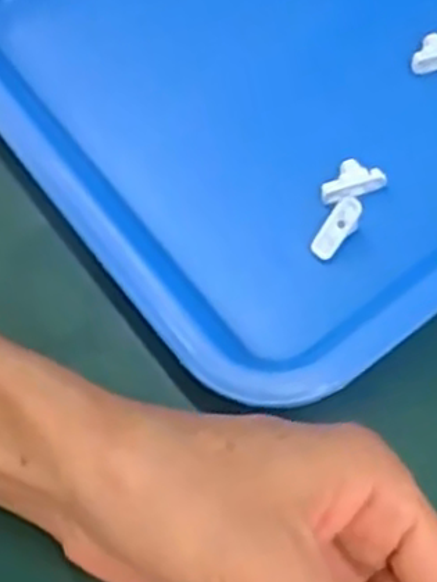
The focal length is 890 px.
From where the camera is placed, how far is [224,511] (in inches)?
8.57

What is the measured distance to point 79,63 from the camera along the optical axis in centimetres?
35.7

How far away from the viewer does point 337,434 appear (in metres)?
0.240

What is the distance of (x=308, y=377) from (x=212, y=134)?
0.116 metres

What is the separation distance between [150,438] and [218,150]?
0.482 feet

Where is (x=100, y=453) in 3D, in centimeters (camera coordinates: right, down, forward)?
(-3.0, 4.1, 22.8)

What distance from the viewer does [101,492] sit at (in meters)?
0.226

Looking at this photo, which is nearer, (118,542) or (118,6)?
(118,542)

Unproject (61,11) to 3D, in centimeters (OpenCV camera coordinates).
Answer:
(-6.1, -10.9, 36.1)

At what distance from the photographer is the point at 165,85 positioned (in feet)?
1.153

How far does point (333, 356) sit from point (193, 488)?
7.5 cm

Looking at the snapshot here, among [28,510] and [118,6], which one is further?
[118,6]

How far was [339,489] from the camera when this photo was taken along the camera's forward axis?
229 millimetres

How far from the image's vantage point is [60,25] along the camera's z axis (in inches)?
14.16

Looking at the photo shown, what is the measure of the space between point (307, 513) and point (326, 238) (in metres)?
0.110

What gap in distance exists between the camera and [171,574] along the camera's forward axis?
22.1cm

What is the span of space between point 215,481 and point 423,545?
59mm

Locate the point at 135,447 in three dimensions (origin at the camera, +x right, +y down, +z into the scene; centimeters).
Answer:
(-2.1, 4.0, 22.7)

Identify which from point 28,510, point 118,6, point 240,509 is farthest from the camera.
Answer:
point 118,6

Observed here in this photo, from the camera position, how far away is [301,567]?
0.215 metres

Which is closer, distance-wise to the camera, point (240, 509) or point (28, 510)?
point (240, 509)

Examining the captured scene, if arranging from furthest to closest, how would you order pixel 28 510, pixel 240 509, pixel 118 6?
pixel 118 6, pixel 28 510, pixel 240 509
